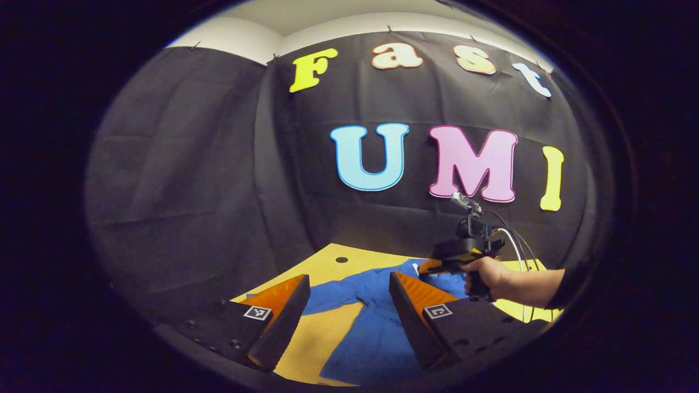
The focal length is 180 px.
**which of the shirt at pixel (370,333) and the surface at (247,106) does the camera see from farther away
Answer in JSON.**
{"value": "surface at (247,106)"}

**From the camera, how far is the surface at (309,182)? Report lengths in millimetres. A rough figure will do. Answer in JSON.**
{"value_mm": 862}

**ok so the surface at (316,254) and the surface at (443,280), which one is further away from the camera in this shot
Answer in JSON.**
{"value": "surface at (316,254)"}

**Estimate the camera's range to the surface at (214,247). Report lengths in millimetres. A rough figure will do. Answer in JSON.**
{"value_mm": 643}

